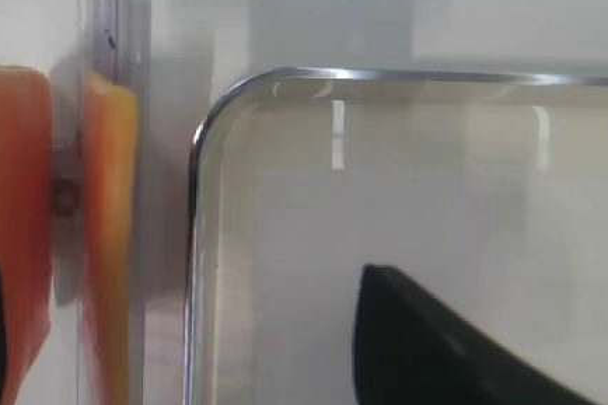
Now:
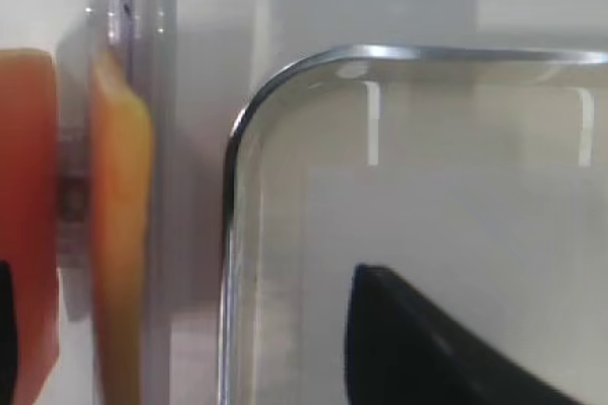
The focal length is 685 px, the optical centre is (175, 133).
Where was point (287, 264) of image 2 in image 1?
[243, 253]
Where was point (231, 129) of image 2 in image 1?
[194, 138]
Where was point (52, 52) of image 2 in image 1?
[47, 75]
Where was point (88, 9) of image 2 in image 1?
[78, 39]
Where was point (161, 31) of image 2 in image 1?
[138, 58]
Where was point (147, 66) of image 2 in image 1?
[126, 86]
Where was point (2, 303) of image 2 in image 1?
on the gripper
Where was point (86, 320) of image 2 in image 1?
[73, 303]
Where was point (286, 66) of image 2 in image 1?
[240, 87]
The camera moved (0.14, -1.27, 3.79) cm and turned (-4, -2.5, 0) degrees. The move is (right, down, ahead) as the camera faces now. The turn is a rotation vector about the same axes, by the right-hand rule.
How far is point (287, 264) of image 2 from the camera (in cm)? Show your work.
Match in image 1: (243, 253)
Lens distortion: small
Corrected for the turn = (243, 253) rotated by (4, 2.5, 0) degrees = (273, 205)
Shift in y = 205 - 264 = -59 px
Pixels from centre = 205 - 133 = 72 px
Depth = (focal length * move down - pixels from centre * move ahead) / shift = (685 * (-1.27) - 72 * 3.79) / (-59) = (-869.95 - 272.88) / (-59) = -1142.83 / (-59) = 19.4 cm
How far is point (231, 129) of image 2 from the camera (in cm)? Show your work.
Match in image 1: (194, 138)
Lens distortion: small
Corrected for the turn = (194, 138) rotated by (4, 2.5, 0) degrees = (224, 90)
Shift in y = 90 - 129 = -39 px
Pixels from centre = 90 - 133 = -43 px
Depth = (focal length * move down - pixels from centre * move ahead) / shift = (685 * (-1.27) - (-43) * 3.79) / (-39) = (-869.95 - (-162.97)) / (-39) = -706.98 / (-39) = 18.1 cm
